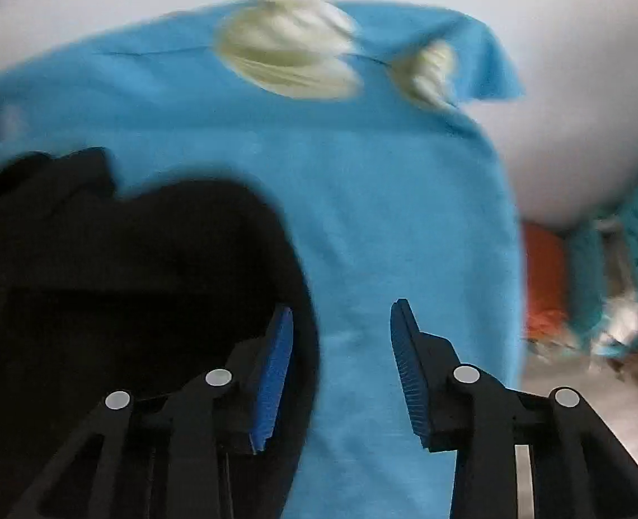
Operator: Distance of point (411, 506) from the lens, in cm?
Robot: around 18.5 centimetres
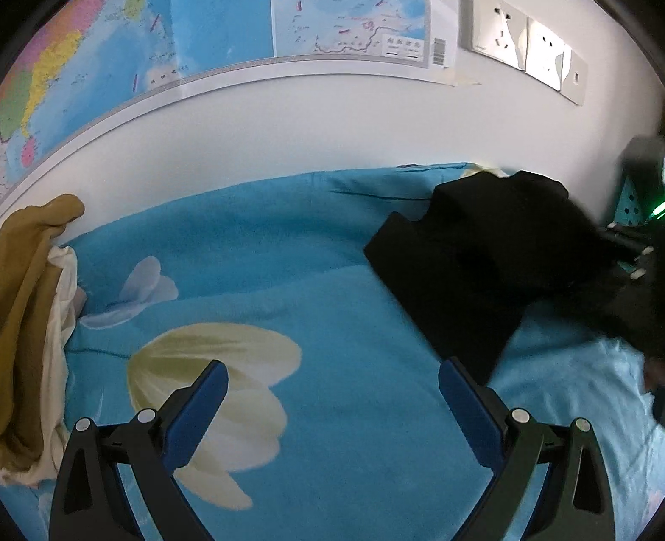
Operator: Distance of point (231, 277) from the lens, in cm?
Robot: around 27.0 centimetres
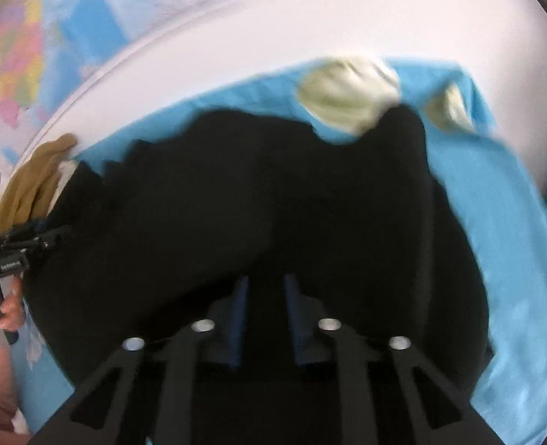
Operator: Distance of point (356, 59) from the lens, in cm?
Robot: around 21.9 centimetres
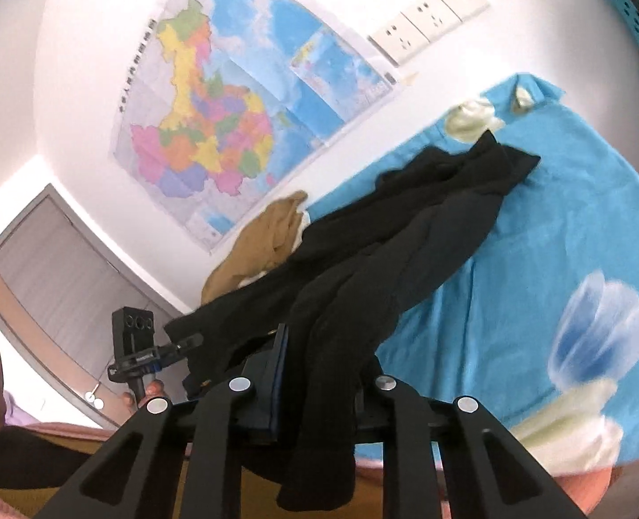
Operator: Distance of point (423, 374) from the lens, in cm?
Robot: around 22.8 centimetres
